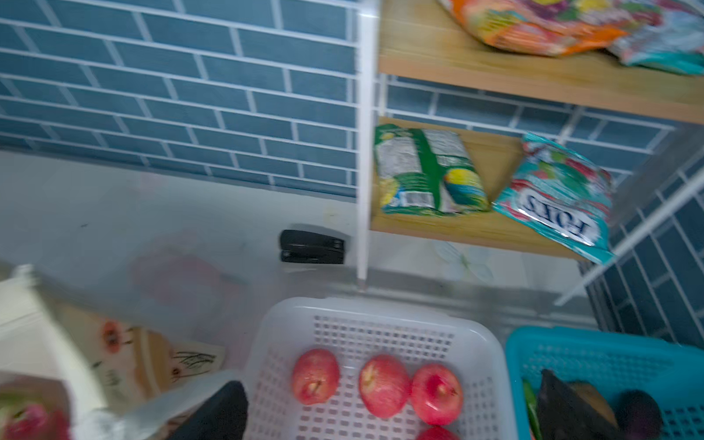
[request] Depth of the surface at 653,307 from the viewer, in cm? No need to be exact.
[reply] About 41cm
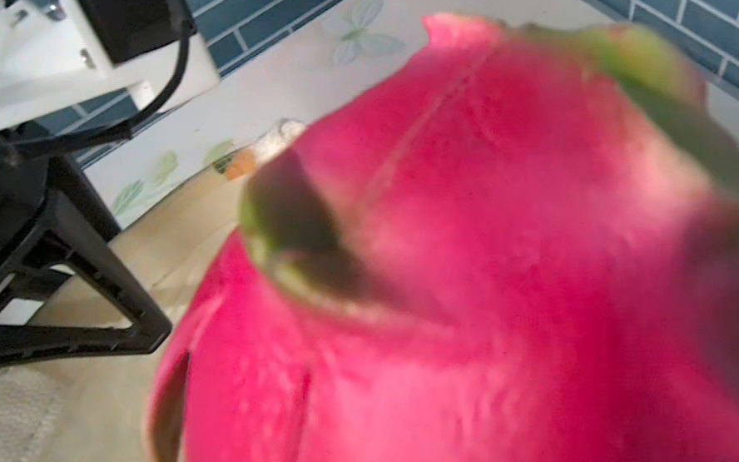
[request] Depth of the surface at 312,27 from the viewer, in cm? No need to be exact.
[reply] About 70cm
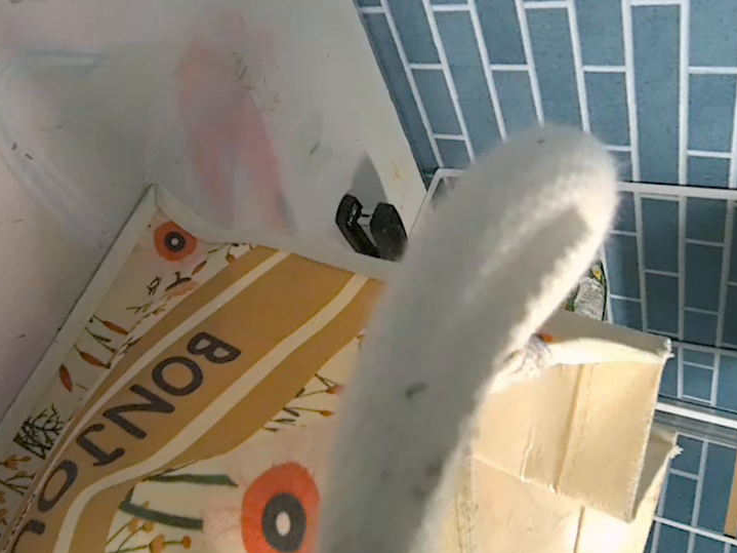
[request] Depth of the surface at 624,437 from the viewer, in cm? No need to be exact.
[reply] About 29cm
